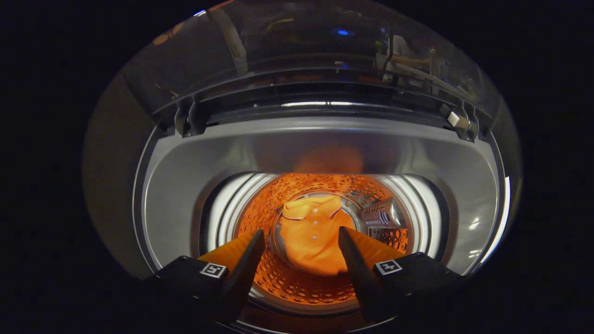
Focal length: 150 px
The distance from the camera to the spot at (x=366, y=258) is 0.085 metres.
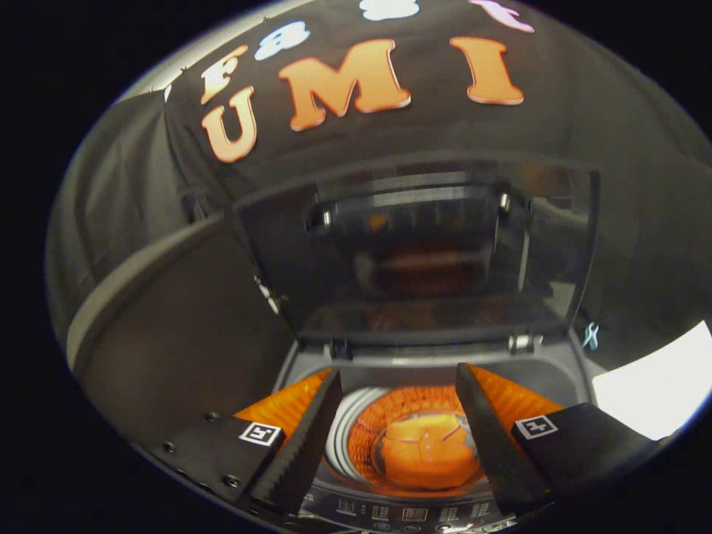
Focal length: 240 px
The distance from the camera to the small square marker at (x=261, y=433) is 0.067 metres.
